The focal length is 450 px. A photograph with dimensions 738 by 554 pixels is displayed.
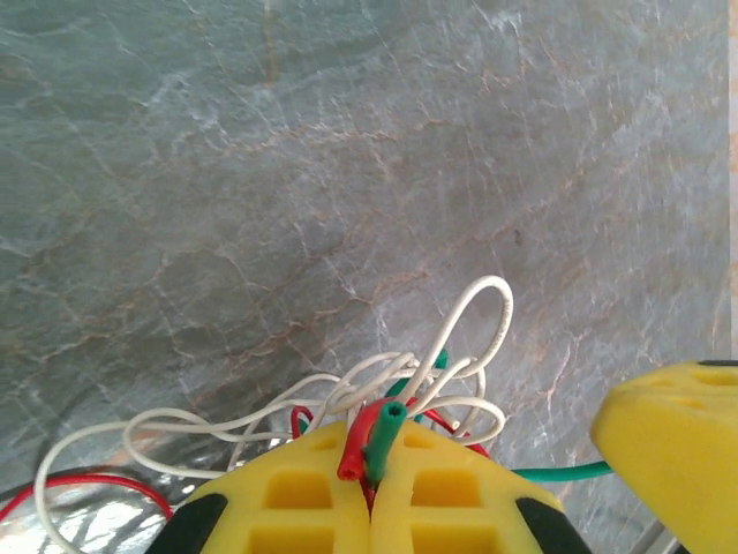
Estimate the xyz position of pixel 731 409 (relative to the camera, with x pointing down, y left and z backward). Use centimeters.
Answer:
(2.7, -7.5, -9.1)

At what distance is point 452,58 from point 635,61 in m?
0.189

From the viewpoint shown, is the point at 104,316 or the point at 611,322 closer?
the point at 104,316

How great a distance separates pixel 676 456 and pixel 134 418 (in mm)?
127

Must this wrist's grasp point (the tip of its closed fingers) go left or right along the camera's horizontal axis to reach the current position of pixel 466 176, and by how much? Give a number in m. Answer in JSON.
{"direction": "right", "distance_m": 0.044}

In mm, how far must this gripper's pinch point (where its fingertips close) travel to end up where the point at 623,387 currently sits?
61

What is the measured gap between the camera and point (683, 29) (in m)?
0.348

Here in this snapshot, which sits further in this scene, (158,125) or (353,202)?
(353,202)

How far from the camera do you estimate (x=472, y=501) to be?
68 millimetres

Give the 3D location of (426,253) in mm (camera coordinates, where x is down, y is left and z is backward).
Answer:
(-10, -25, -185)

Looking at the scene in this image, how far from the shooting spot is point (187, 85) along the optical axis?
0.412ft

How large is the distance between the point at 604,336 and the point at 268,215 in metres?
0.237

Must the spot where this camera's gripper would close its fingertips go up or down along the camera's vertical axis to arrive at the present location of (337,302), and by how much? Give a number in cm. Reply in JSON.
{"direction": "up", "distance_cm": 2.6}

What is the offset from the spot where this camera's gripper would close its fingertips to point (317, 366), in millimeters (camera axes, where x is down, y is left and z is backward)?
(-5, 17, -61)

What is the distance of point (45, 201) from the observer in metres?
0.107

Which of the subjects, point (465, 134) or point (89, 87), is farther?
point (465, 134)

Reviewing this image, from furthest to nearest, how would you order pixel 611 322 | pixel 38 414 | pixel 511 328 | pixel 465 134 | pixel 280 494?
pixel 611 322, pixel 511 328, pixel 465 134, pixel 38 414, pixel 280 494

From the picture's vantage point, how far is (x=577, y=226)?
10.17 inches

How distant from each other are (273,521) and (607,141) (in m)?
0.296

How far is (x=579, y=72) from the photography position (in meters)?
0.255

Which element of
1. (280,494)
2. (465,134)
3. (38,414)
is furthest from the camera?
(465,134)

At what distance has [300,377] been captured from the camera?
0.151 metres

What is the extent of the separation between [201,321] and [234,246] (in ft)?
0.079

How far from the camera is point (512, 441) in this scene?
0.741 feet

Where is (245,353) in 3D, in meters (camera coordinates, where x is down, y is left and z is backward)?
(0.023, 0.036, -0.139)

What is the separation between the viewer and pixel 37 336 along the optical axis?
107mm

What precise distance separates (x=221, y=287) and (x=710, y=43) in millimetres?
472
